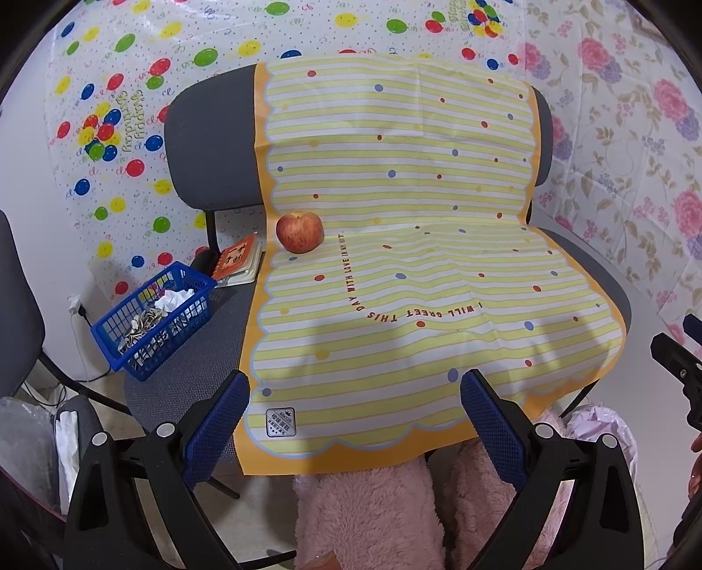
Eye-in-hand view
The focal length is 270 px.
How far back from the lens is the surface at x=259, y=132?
0.375 meters
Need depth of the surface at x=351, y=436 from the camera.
0.226 meters
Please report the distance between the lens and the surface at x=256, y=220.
0.620 meters
